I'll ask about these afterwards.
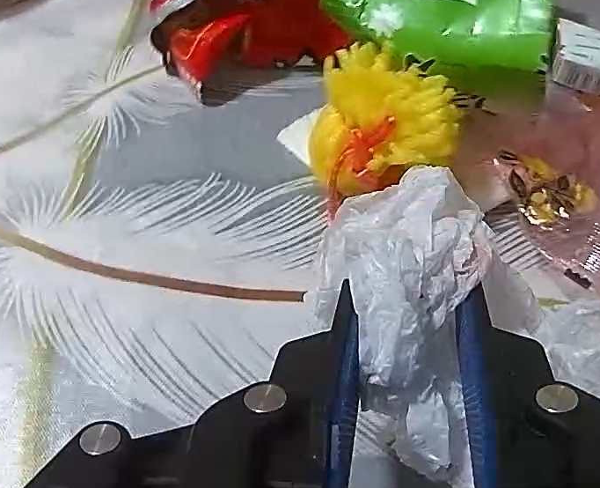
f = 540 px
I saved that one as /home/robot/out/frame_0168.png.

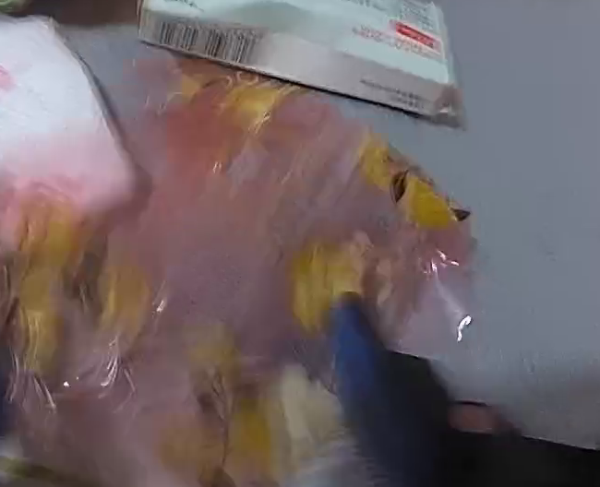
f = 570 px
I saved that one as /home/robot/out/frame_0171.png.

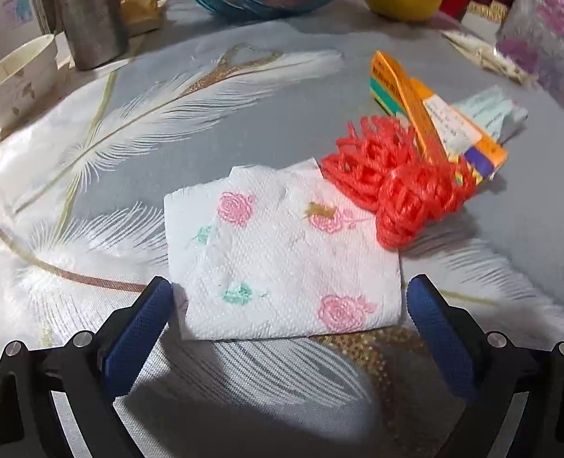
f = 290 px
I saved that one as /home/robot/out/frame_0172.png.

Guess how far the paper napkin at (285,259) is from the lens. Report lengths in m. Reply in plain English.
That's 0.125 meters.
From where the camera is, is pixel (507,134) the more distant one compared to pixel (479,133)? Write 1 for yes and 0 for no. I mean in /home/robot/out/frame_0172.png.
1
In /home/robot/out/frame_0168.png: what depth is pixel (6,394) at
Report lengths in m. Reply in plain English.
0.138 meters, roughly.
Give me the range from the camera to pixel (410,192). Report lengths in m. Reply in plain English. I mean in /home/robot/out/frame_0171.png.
About 0.134 meters from the camera.
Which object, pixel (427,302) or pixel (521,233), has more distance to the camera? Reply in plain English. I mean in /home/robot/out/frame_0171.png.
It's pixel (521,233).
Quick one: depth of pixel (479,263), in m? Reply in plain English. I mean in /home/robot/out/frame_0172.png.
I'd estimate 0.125 meters.
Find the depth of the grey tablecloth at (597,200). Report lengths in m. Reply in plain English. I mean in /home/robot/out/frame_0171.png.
It's about 0.206 meters away.
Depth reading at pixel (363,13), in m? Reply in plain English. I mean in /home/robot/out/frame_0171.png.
Its depth is about 0.173 meters.
